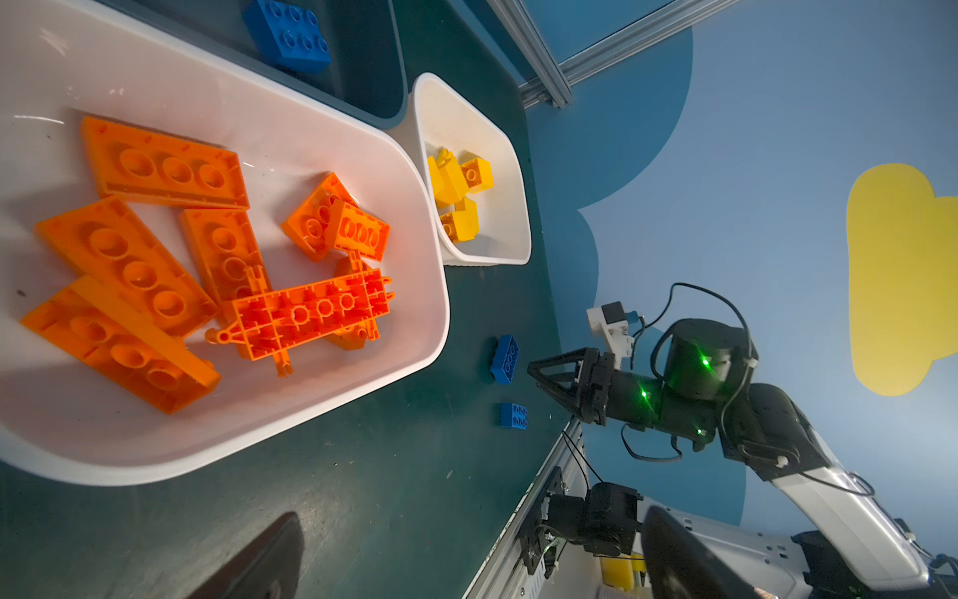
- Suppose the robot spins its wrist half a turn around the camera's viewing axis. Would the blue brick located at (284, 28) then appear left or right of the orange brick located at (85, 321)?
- Left
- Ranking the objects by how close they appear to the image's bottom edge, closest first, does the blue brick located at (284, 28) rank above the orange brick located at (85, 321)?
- No
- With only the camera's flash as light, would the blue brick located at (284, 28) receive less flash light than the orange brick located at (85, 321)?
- Yes
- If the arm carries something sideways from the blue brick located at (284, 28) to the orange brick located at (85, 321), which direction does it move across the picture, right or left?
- Left
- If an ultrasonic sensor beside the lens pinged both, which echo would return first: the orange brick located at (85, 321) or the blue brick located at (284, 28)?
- The orange brick
